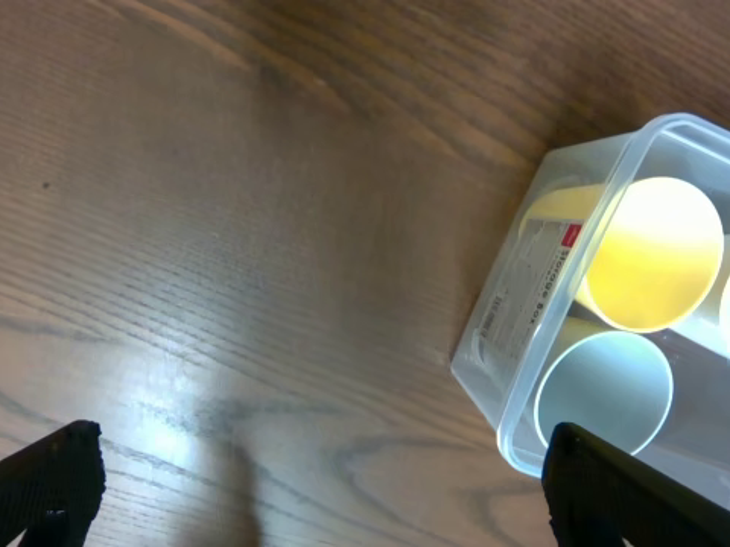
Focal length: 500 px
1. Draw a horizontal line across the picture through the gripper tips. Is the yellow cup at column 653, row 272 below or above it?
above
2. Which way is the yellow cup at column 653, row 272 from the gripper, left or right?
right
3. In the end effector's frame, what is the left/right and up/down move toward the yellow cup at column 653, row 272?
0.180 m to the right / 0.042 m down
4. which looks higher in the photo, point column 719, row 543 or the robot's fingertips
the robot's fingertips
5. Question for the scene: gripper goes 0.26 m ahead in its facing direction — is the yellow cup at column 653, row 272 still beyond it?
no
